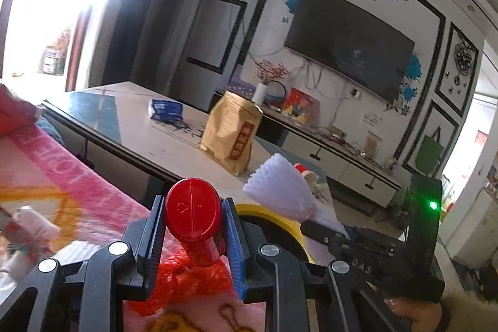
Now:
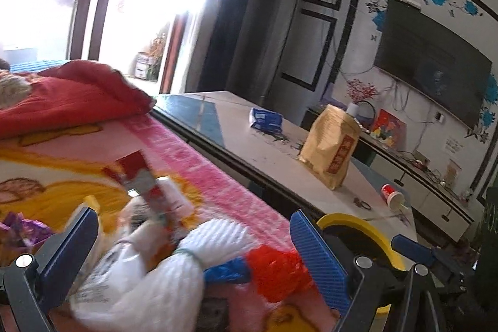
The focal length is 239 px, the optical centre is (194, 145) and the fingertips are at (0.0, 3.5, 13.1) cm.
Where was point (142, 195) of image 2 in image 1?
[2, 231]
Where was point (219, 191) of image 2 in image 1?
[98, 201]
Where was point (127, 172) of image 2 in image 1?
out of view
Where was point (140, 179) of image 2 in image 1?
out of view
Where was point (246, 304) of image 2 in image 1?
[128, 316]
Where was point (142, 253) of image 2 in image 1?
[17, 280]
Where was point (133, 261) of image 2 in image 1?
[9, 289]
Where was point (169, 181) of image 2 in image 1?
[32, 209]
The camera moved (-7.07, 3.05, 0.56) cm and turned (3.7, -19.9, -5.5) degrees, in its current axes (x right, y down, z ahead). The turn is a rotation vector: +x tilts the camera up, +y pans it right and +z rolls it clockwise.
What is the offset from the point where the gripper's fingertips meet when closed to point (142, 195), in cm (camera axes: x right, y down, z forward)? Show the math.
Match in image 1: (2, 231)
Lens distortion: too large to triangulate
Estimated depth: about 17.6 cm
Right of the camera: about -4.0 cm
Down from the camera: about 3.8 cm
Offset = (right, down, depth) - fingertips = (-4.0, 3.8, 17.6) - (0.0, 3.5, 13.1) = (-4.0, 0.3, 4.5) cm
Would the fingertips close on that exact spot? no
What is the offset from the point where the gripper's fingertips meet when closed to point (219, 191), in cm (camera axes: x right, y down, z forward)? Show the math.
Match in image 1: (98, 201)
Lens distortion: too large to triangulate
Estimated depth: about 36.1 cm
Right of the camera = (x - centre x) * depth / focal length = (219 - 194) * 36.1 / 239 = 3.8 cm
Down from the camera = (y - centre y) * depth / focal length = (191 - 145) * 36.1 / 239 = 6.9 cm
Offset = (right, down, depth) - fingertips = (3.8, 6.9, 36.1) - (0.0, 3.5, 13.1) = (3.8, 3.4, 23.0) cm
Would the fingertips close on that exact spot? no
